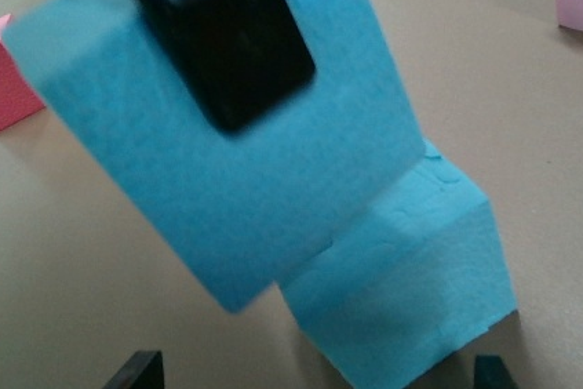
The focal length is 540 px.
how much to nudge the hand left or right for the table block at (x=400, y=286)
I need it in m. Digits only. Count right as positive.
+0.022
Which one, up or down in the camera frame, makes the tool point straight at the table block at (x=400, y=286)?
up
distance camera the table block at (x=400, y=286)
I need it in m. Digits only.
0.151
